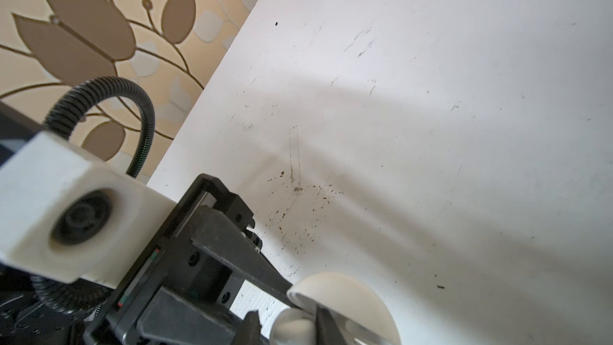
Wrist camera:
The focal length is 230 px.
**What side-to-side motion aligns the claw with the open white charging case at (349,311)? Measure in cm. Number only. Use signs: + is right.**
2.5

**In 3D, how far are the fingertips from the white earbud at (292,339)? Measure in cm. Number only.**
0.7

